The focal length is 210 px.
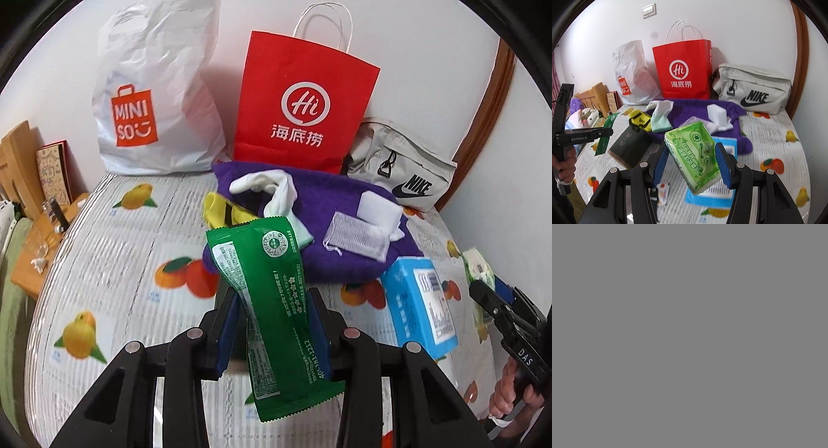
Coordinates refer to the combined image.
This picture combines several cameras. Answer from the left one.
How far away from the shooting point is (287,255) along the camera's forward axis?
125 mm

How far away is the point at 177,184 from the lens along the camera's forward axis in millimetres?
342

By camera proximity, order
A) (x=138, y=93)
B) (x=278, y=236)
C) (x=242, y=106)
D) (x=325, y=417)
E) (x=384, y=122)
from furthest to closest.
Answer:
(x=384, y=122)
(x=242, y=106)
(x=138, y=93)
(x=325, y=417)
(x=278, y=236)

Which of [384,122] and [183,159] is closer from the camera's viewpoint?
[183,159]

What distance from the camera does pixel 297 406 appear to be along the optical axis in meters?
0.091

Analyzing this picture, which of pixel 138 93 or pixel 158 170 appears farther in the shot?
pixel 158 170

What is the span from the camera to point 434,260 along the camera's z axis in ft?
1.222

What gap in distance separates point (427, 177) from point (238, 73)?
49.6cm

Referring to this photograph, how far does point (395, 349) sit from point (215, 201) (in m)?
0.223

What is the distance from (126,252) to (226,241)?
0.209 metres

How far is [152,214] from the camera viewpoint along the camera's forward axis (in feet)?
0.950

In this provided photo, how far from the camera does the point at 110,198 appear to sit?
0.950 ft

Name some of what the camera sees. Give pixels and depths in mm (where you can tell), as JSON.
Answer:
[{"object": "yellow-and-black pouch", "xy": [224, 214], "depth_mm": 235}, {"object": "fruit-print tablecloth", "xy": [114, 276], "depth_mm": 216}, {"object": "white shopping bag", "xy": [156, 90], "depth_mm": 201}, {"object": "dark green snack packet", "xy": [272, 303], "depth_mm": 114}, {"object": "purple towel", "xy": [324, 262], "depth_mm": 258}, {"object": "white mesh pouch", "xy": [358, 236]}]

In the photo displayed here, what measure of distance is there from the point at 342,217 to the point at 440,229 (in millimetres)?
381

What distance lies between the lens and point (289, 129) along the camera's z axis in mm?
349

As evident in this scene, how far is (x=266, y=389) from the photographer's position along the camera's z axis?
0.096 m

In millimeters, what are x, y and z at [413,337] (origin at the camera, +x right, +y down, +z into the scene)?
(186, 129, 213)

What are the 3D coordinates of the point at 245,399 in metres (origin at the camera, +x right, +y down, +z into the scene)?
(-0.028, 0.165, 0.171)
